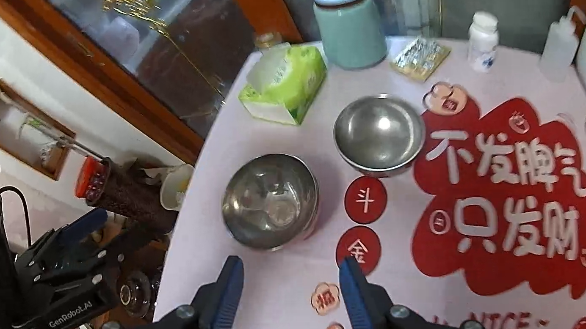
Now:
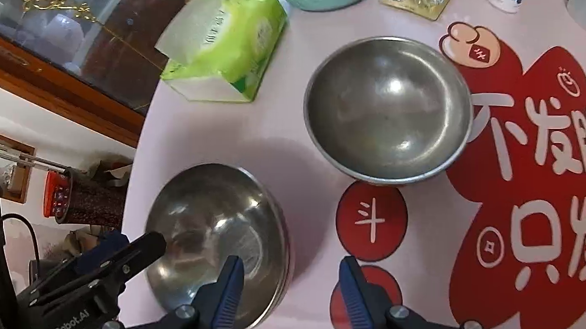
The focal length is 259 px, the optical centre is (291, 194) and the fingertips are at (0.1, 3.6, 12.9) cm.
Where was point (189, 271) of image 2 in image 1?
[251, 216]
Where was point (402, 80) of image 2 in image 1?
[388, 122]
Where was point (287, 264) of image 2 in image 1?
[311, 220]
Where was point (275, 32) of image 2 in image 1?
[318, 80]
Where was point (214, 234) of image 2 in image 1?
[271, 196]
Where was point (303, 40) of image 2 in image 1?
[336, 88]
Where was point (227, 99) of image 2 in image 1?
[282, 121]
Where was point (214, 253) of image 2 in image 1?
[269, 207]
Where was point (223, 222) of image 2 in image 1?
[278, 189]
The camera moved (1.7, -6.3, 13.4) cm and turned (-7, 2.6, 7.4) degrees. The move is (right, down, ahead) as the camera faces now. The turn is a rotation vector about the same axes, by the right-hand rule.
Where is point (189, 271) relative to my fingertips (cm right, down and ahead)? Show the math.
Same point in image 1: (251, 216)
Lens distortion: too large to triangulate
Depth by eye ~ 18.3 cm
Right of the camera ~ -7.8 cm
Down from the camera ~ 5.9 cm
From the fingertips = (right, down, depth) - fingertips = (-7.8, 5.9, 18.3) - (0.1, 3.6, 12.9) = (-7.9, 2.3, 5.4) cm
Would closing now pinch that exact spot? no
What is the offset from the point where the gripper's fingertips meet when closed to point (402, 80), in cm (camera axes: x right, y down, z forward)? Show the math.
Same point in image 1: (388, 122)
Lens distortion: significant, but it mostly cancels in the depth
Without the rotation = (388, 122) rotated by (7, -2.6, -7.4) degrees = (367, 76)
Shift in x = 367 - 402 = -35 px
Pixels from centre = 367 - 291 = 76 px
Depth = (focal length * move right - pixels from centre * move ahead) / shift = (259 * 1.7 - 76 * 13.4) / (-35) = (440.3 - 1018.4) / (-35) = -578.1 / (-35) = 16.5 cm
Right of the camera ~ 8.2 cm
Down from the camera ~ -8.4 cm
From the fingertips = (right, down, depth) - fingertips = (8.2, -8.4, 16.5) - (0.1, 3.6, 12.9) = (8.1, -12.0, 3.6) cm
Would closing now pinch that exact spot? no
